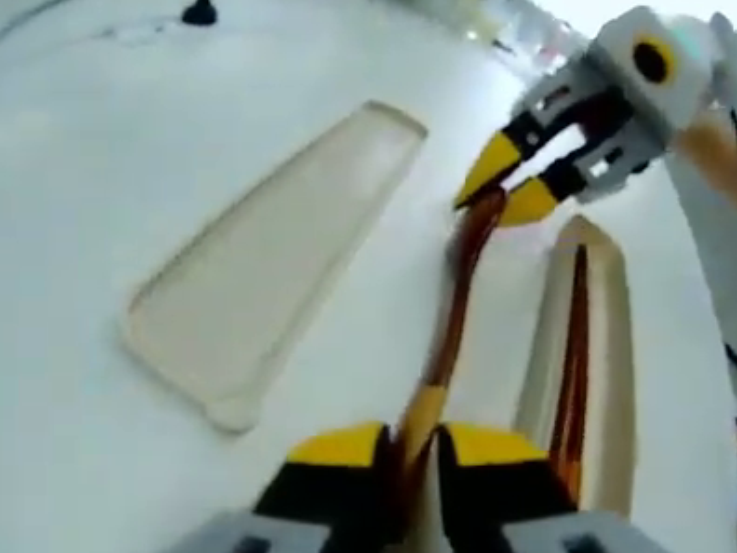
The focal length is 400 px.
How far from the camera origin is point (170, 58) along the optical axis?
0.228 meters

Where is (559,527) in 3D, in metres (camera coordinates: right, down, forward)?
(0.031, 0.045, 0.052)

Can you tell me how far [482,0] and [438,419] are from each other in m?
0.851

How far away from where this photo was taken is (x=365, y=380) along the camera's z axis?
136 mm

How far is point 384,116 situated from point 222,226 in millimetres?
169

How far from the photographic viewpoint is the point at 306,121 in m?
0.231

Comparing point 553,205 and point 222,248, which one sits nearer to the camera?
point 222,248

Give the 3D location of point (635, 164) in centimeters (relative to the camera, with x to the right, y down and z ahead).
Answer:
(15.1, -6.3, 17.7)

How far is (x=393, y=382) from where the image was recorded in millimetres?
140

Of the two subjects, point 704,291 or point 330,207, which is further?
point 704,291

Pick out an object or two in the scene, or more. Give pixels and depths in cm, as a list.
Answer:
- empty tray (276,257): 15.7 cm
- spoon (453,313): 16.5 cm
- chopstick tray (602,369): 17.6 cm

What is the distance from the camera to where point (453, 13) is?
65.2cm

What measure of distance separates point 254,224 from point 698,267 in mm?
524

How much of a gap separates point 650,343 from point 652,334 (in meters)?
0.014

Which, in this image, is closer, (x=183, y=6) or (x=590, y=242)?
(x=590, y=242)

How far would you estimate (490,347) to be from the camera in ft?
0.547

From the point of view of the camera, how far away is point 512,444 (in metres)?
0.087

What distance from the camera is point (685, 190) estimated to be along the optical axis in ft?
4.786
